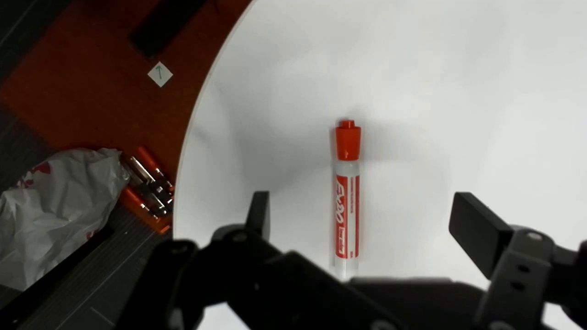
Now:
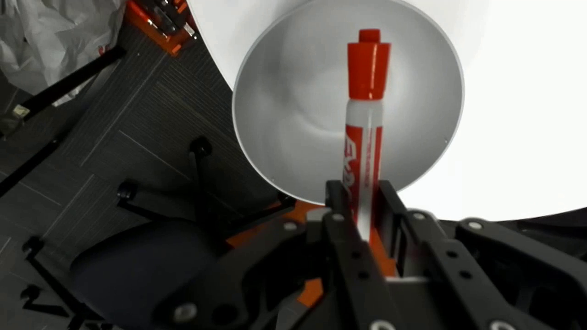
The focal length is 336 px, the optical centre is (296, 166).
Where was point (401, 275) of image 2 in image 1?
on the gripper
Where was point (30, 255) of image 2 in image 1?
out of view
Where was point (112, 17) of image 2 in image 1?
[106, 207]
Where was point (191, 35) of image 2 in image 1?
hidden
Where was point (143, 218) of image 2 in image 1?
out of view
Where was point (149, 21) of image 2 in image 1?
[142, 205]
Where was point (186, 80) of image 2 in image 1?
hidden
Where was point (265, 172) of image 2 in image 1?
out of view
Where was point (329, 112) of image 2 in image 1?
out of view
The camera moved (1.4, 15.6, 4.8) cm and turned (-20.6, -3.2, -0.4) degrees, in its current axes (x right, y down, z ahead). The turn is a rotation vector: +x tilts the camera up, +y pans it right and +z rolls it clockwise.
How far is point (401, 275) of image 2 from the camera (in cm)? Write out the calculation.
Same point in image 1: it moves with the camera, so can't triangulate
Depth by eye ~ 13.1 cm
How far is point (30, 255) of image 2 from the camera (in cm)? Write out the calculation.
Same point in image 1: out of view, so can't triangulate
Depth by eye ~ 141.9 cm
